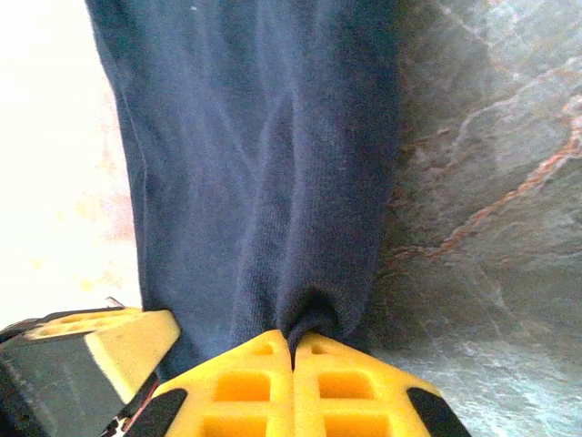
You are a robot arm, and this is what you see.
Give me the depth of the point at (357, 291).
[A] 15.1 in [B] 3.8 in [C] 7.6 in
[B]
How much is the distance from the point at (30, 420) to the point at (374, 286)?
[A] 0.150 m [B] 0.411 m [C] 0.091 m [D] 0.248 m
[A]
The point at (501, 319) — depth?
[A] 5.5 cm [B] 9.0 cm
[B]
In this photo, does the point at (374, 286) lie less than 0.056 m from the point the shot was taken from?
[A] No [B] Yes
[A]
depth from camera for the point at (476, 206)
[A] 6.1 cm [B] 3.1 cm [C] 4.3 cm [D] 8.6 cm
[D]
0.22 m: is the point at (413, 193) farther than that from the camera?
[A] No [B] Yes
[A]
